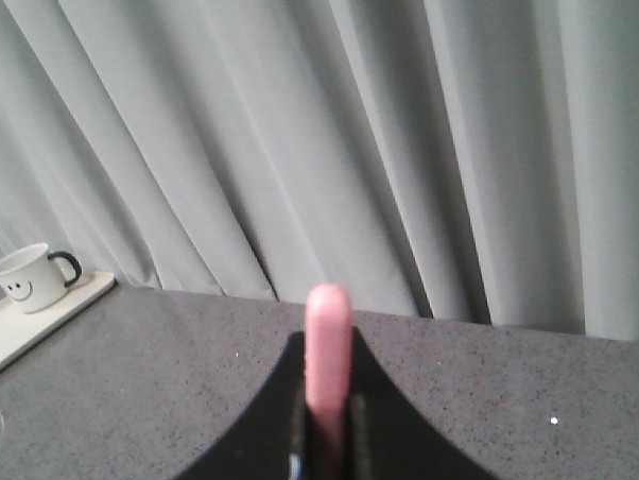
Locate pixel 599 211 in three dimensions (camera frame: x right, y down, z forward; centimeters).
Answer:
(21.3, -2.2, 40.0)

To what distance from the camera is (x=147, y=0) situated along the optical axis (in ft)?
1.718

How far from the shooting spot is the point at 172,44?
1.779 feet

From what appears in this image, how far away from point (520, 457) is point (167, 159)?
18.28 inches

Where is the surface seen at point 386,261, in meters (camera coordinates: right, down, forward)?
(0.070, 0.023, 0.544)

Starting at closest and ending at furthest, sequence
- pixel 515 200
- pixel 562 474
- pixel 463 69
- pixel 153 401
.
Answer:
pixel 562 474 → pixel 463 69 → pixel 515 200 → pixel 153 401

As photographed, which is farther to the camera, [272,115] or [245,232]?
[245,232]

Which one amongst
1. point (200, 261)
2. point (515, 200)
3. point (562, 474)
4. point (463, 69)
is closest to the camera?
point (562, 474)

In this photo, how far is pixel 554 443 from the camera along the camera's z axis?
0.382 metres

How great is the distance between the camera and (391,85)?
16.99 inches

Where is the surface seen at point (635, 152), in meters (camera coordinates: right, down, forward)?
(0.227, -0.063, 0.377)

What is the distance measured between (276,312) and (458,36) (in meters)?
0.385

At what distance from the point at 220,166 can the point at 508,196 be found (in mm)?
329

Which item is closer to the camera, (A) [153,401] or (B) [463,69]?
(B) [463,69]

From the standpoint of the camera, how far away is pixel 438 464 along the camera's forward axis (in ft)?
0.216

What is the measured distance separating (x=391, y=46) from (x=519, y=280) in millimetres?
245

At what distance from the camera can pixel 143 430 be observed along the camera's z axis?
53.1 centimetres

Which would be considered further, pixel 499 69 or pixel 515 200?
pixel 515 200

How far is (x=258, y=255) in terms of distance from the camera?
0.674m

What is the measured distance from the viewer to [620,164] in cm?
37.9

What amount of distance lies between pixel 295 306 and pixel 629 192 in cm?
37.9

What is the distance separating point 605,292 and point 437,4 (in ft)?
0.889

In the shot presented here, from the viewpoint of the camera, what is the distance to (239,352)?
1.946 ft
